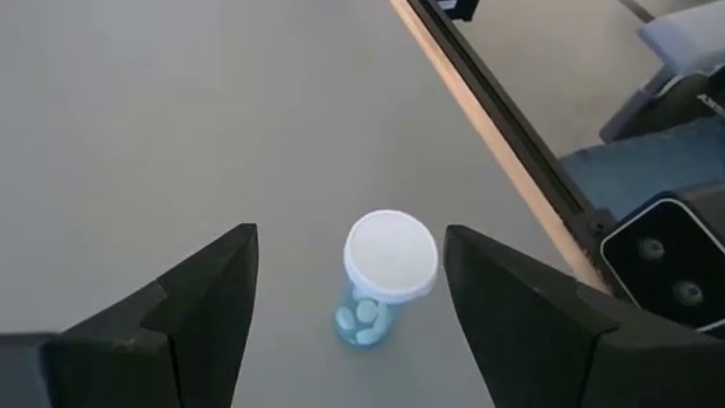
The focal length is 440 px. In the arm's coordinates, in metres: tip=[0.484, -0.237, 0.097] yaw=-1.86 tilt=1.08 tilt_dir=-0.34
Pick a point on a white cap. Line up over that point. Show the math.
White cap: at (389, 252)
Where the gripper would land: (345, 271)
Gap right in the picture ≈ 0.012 m
Gap up in the picture ≈ 0.005 m
Picture right, in the arm's axes = (cos(yaw), sin(yaw)) = (cos(-1.86), sin(-1.86)) = (-0.285, -0.958)
Picture up, in the arm's axes = (-sin(yaw), cos(yaw)) = (0.958, -0.285)
Move = gap right × picture right + gap up × picture up = 0.012 × (-0.285, -0.958) + 0.005 × (0.958, -0.285) = (0.001, -0.013) m
New position = tip + move = (0.484, -0.237) + (0.001, -0.013) = (0.485, -0.250) m
Distance to move = √(0.001² + (-0.013)²) = 0.013 m
Lined up before moving (within 0.02 m)? 0.013 < 0.02, so yes
